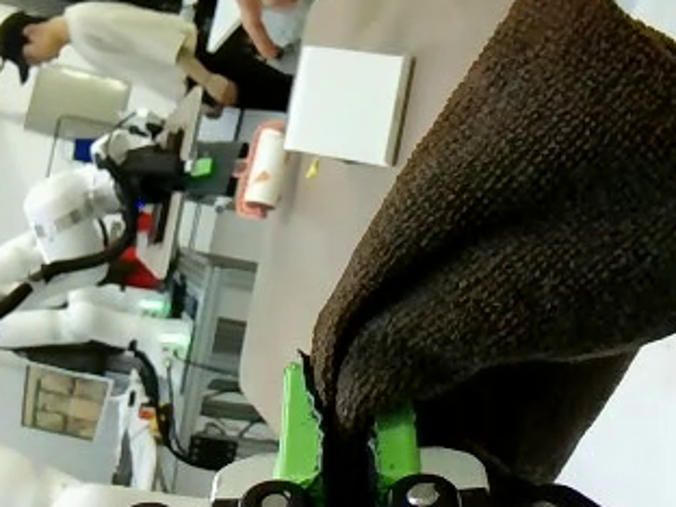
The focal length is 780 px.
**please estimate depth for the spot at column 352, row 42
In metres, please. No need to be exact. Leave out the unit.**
0.93

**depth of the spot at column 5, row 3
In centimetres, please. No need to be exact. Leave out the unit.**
553

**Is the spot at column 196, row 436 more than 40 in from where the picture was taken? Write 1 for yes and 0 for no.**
1

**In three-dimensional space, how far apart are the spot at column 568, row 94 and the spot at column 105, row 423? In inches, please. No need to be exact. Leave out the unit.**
137

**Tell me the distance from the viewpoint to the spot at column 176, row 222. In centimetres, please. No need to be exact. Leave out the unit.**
230

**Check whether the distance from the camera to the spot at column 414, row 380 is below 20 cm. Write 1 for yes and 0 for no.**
1

